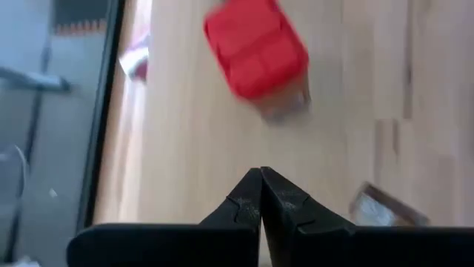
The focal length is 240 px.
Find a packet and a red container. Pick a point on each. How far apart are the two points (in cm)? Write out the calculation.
Packet: pixel (385, 208), depth ≈ 30.2 cm
Red container: pixel (255, 48), depth ≈ 13.7 cm
Gap in the image plane ≈ 22.7 cm
Depth gap = 30.2 − 13.7 = 16.5 cm
Distance = √(gap in the image plane² + depth gap²) = √(22.7² + 16.5²) = 28.1 cm
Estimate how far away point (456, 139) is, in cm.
29.2
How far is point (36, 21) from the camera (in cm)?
178.0
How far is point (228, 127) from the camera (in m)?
0.22
